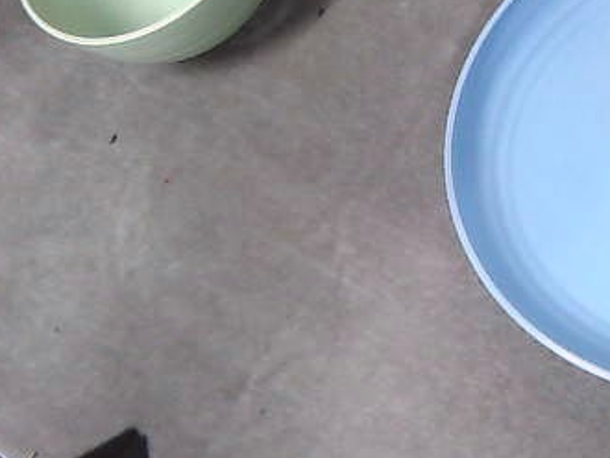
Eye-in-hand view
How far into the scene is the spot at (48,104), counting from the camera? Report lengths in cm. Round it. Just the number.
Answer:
46
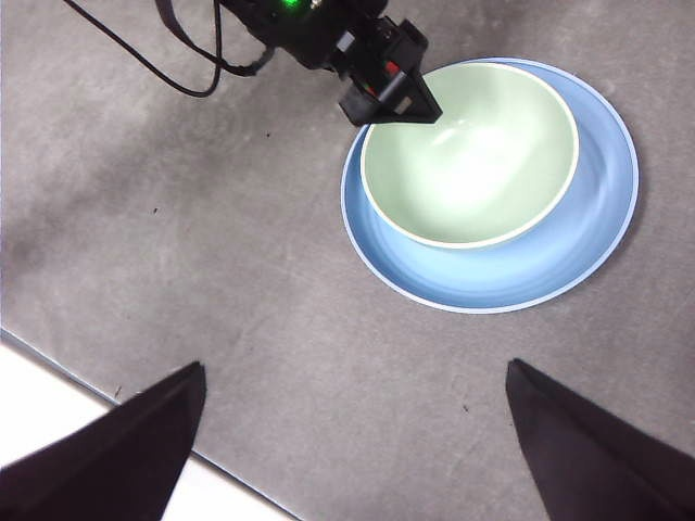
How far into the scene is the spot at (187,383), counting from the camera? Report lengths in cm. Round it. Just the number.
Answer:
11
